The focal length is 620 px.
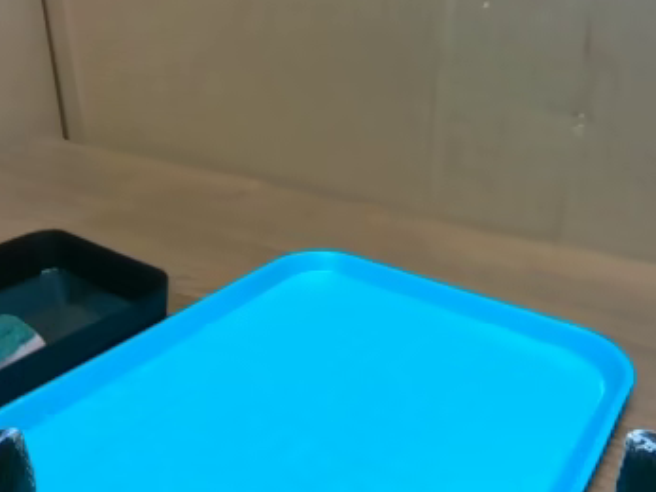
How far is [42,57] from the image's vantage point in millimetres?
1010

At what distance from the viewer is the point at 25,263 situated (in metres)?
0.547

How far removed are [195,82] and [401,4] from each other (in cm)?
32.9

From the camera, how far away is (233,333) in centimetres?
46.6

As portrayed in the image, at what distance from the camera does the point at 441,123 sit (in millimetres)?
648

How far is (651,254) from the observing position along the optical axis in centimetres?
57.2

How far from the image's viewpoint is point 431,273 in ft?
1.827

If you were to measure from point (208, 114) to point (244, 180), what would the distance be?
110mm

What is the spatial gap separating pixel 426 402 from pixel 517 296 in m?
0.169

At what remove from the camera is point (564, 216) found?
0.607 m

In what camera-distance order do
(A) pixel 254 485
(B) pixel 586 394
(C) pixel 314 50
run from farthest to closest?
(C) pixel 314 50 > (B) pixel 586 394 > (A) pixel 254 485

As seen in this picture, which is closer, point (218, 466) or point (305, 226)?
point (218, 466)

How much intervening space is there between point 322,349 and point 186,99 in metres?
0.531

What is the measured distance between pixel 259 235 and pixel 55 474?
0.346m

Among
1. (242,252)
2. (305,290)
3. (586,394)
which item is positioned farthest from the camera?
(242,252)

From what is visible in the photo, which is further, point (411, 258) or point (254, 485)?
point (411, 258)

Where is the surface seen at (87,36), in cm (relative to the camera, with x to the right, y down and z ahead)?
(-37.0, -32.2, 93.3)

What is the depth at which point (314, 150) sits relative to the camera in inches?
29.79

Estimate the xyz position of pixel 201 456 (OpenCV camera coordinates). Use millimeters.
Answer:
(-72, 121, 351)

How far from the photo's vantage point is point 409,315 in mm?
488

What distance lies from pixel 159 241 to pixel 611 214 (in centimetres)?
44.7

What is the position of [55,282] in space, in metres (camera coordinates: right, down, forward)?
(-0.243, 0.033, 0.545)

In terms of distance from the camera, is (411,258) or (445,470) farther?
(411,258)
